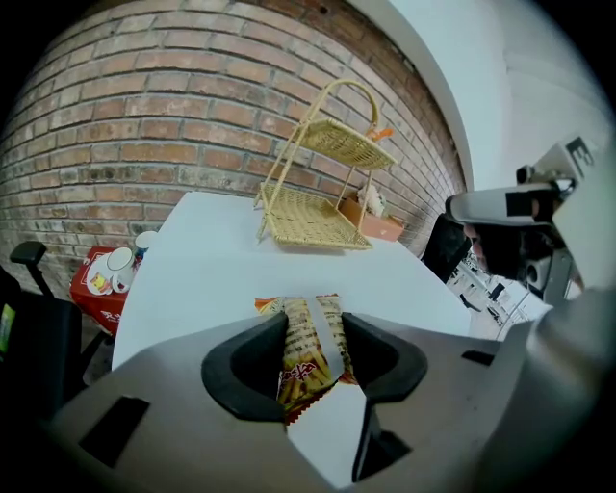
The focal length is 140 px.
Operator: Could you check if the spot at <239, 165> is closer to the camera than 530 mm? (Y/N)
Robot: Y.
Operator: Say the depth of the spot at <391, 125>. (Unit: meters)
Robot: It's 0.423 m away.
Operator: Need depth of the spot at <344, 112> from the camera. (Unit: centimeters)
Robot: Its depth is about 34.8 cm.
